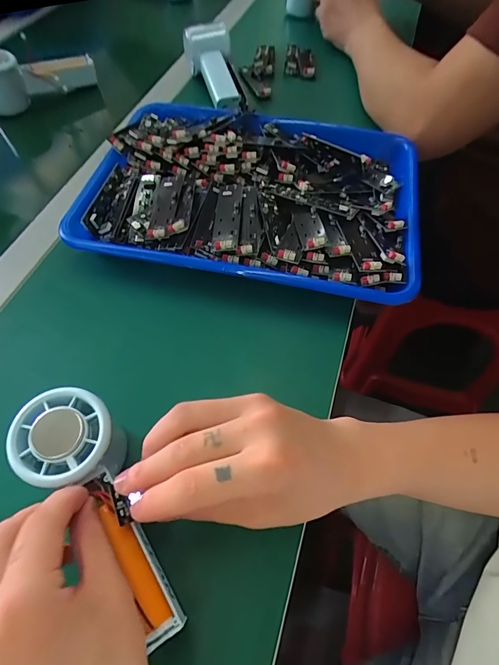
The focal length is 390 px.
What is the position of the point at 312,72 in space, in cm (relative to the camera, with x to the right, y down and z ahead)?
(9.4, -38.6, 58.5)

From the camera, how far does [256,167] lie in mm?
415

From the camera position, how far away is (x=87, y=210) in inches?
15.07

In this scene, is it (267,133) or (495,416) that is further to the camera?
(267,133)

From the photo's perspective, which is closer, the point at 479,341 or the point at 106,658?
the point at 106,658

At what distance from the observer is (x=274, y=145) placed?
0.427 metres

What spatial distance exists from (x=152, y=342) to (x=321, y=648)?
1.799 ft

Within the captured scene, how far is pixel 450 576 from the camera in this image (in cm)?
39.6

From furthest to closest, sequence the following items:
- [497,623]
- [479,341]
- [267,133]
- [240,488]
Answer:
[479,341]
[267,133]
[497,623]
[240,488]

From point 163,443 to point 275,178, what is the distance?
0.305 meters

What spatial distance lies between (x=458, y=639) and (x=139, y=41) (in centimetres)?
132.6

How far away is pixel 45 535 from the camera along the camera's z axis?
0.580 feet

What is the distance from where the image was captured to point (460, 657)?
33.9 centimetres

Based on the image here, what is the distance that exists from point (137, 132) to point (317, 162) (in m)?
0.203

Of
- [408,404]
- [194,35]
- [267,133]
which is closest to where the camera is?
[267,133]

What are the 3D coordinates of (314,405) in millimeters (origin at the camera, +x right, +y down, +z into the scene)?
(66, 75, 399)

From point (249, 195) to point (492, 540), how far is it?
0.409m

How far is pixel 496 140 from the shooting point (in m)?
0.468

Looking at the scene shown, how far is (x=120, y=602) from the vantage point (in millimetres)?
184

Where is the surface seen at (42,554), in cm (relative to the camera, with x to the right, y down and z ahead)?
(-8.9, 9.6, 16.9)

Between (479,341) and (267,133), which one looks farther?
(479,341)

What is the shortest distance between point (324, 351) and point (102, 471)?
224 mm

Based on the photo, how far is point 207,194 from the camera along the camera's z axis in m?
0.398
